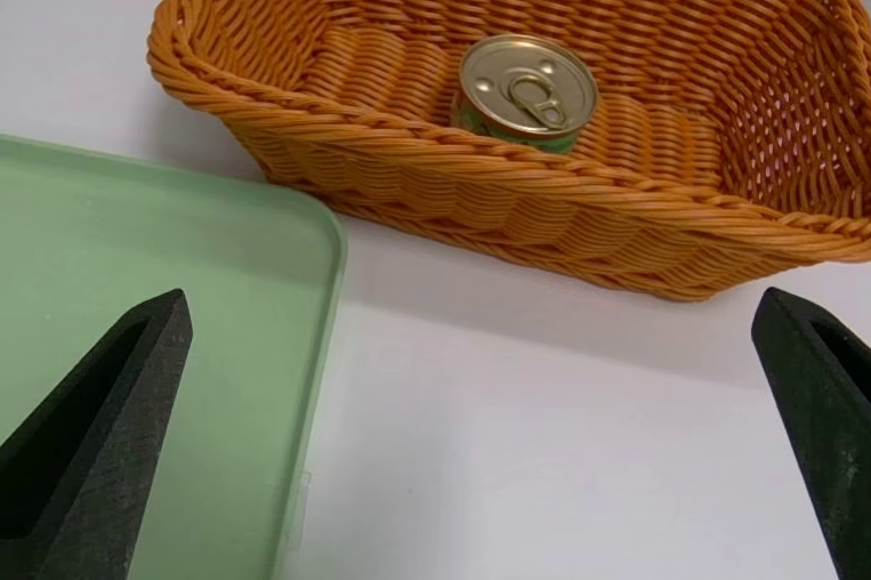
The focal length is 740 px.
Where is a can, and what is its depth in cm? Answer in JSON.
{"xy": [529, 87], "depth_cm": 34.6}
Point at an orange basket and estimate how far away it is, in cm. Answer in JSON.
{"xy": [336, 41], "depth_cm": 40.1}
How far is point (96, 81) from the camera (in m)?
0.38
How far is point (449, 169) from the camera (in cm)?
26.4
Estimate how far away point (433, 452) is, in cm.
29.5
